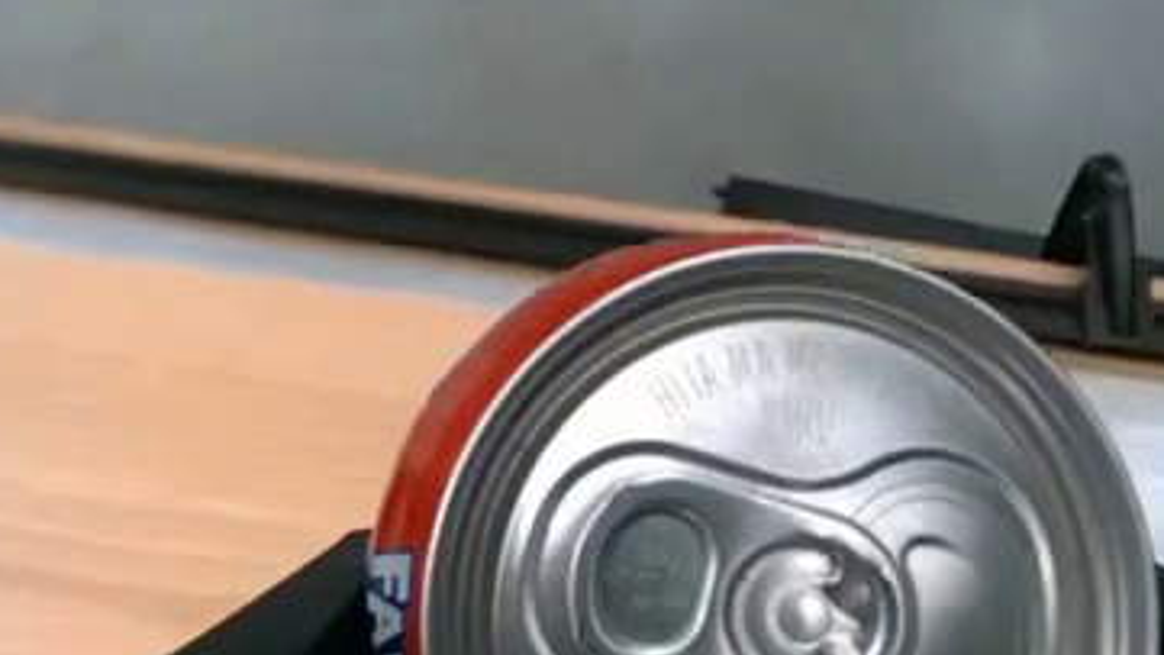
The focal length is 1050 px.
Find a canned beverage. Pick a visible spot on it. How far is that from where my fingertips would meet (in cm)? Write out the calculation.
Where the fingertips would meet: pixel (735, 590), depth ≈ 10.9 cm
Canned beverage: pixel (762, 579), depth ≈ 8.5 cm
Ahead = object depth − fingertip depth = 8.5 − 10.9 = -2.4 cm
Right of the fingertips ≈ 0.0 cm
Down from the fingertips ≈ -0.5 cm
Straight-line distance = √(ahead² + right² + down²) = √((-2.4)² + 0.0² + (-0.5)²) = 2.5 cm
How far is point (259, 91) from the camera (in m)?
1.509
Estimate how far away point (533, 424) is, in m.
0.085
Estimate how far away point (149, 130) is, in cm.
151.7
